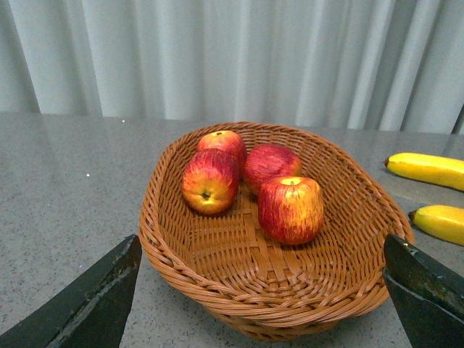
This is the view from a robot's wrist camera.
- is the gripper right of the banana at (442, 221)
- no
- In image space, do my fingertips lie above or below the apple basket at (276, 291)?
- above
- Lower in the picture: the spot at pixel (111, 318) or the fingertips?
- the spot at pixel (111, 318)
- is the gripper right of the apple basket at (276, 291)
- no
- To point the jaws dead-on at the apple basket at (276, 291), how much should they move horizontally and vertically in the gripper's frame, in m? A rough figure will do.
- right by 0.03 m / down by 0.14 m
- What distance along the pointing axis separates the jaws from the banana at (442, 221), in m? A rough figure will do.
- 0.18 m
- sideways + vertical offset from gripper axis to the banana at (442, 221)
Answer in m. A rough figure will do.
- right by 0.23 m / down by 0.13 m
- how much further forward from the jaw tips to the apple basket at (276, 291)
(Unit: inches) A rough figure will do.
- 4 in
